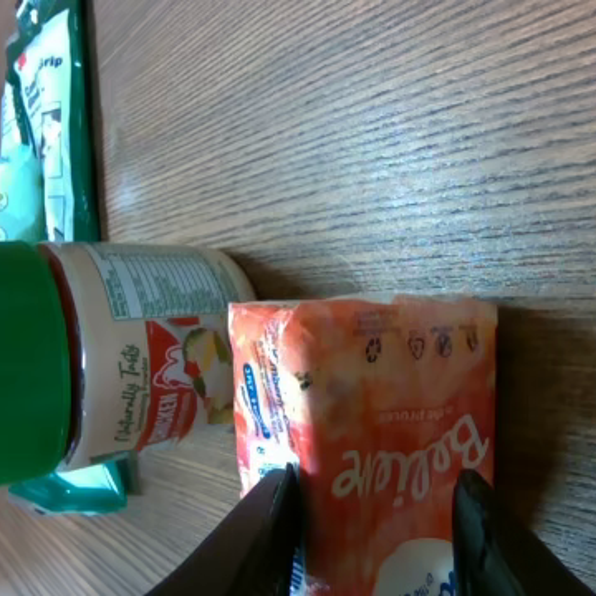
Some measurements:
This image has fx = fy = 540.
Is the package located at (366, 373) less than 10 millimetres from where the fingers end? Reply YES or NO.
NO.
